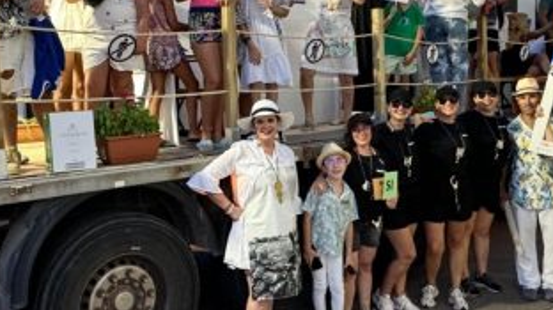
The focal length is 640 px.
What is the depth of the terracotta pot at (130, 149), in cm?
365.6
